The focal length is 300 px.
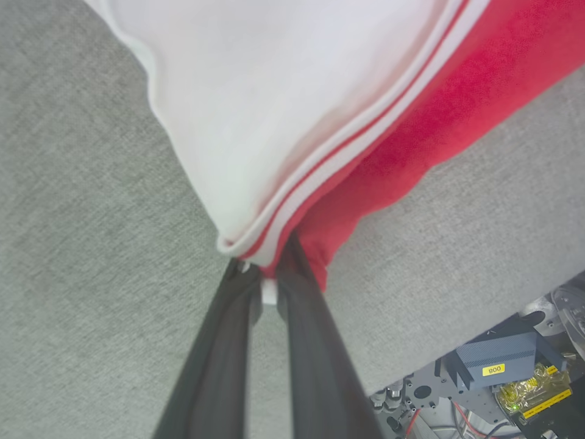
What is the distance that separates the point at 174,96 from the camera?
91mm

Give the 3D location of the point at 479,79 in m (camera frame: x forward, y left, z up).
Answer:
(0.097, -0.062, 0.046)

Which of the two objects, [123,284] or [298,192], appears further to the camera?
[123,284]

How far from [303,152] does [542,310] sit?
0.583 metres

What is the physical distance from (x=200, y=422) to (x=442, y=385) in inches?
22.58

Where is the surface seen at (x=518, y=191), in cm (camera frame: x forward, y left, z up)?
(11.8, -8.9, 1.1)

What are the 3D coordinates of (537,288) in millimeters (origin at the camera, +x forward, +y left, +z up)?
(143, -117, -33)

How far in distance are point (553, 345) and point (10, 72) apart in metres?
0.723

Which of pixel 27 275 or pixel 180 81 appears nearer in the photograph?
pixel 180 81

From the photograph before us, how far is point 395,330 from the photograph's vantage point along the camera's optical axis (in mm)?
146

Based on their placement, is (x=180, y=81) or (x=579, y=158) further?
(x=579, y=158)

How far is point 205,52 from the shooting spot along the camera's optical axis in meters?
0.086

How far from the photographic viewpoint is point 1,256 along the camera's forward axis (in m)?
0.113

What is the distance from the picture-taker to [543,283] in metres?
0.142

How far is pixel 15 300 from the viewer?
12.1 cm

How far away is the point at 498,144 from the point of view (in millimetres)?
108

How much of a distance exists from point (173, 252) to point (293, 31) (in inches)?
3.46

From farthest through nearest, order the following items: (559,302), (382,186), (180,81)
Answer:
(559,302) → (382,186) → (180,81)

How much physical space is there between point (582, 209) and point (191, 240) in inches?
6.39

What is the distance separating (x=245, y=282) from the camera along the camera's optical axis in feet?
0.265

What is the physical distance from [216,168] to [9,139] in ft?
0.244

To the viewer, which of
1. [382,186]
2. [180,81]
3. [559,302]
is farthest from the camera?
[559,302]

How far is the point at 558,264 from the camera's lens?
0.450 feet
